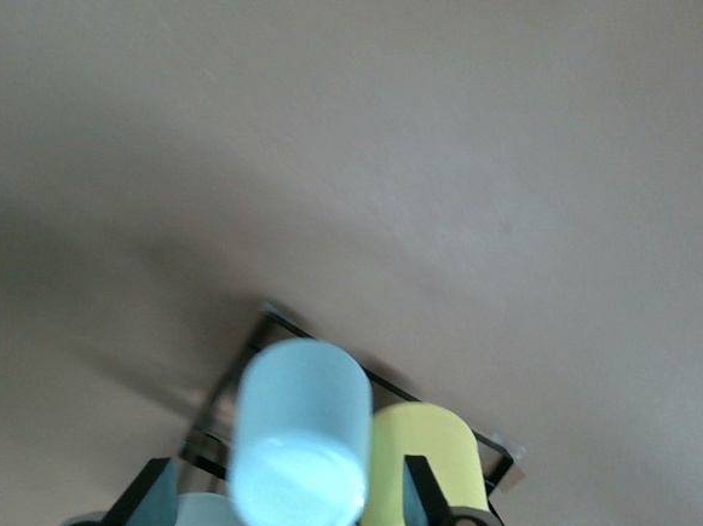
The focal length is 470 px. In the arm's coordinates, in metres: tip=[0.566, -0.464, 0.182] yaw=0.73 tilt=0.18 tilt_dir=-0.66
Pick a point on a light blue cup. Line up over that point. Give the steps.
Light blue cup: pixel (298, 443)
Where the gripper would land: (292, 420)
Gap right in the picture ~ 0.002 m
Gap up in the picture ~ -0.006 m
Picture right, in the arm's axes = (cos(yaw), sin(yaw)) = (cos(0.73), sin(0.73)) = (0.745, 0.667)
Picture up, in the arm's axes = (-sin(yaw), cos(yaw)) = (-0.667, 0.745)
Move = gap right * picture right + gap up * picture up = 0.002 * (0.745, 0.667) + (-0.006) * (-0.667, 0.745) = (0.005, -0.003) m
Target = tip + move = (0.566, -0.464) + (0.005, -0.003) = (0.571, -0.467) m
Distance to move = sqrt(0.005**2 + (-0.003)**2) = 0.006 m
Lined up before the move (within 0.02 m)? 0.006 < 0.02, so yes
